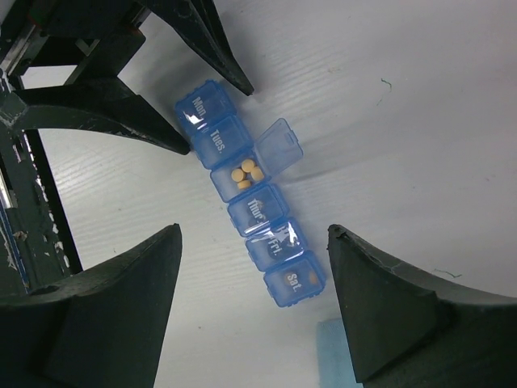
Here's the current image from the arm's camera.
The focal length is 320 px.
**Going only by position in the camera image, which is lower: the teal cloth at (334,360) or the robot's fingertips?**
the teal cloth at (334,360)

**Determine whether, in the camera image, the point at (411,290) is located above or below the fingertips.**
below

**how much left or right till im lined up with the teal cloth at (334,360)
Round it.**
6 cm right

